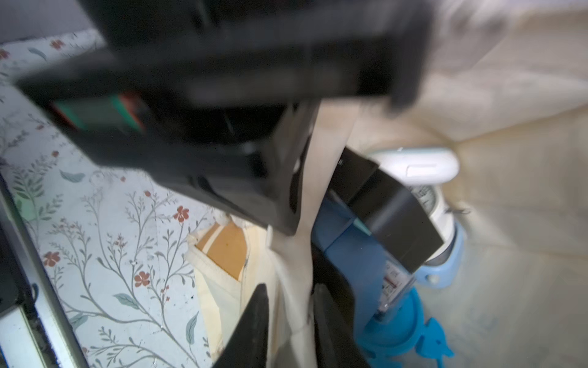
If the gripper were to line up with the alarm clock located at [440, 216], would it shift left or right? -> Right.
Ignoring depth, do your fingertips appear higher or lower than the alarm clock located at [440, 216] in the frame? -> Lower.
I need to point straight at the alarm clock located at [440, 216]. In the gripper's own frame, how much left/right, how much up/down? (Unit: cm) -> Right: 17.0 cm; down: 5.2 cm.
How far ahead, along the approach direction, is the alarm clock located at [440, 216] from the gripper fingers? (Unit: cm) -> Roughly 13.2 cm.
